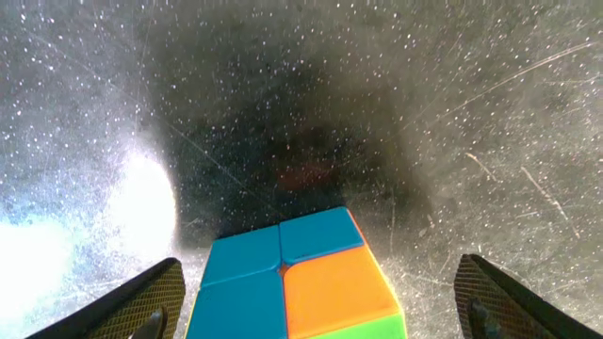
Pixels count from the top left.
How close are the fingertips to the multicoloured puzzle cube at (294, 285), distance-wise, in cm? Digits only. 2.0
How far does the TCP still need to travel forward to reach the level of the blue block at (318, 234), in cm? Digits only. 0.6
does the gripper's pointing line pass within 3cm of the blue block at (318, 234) Yes.
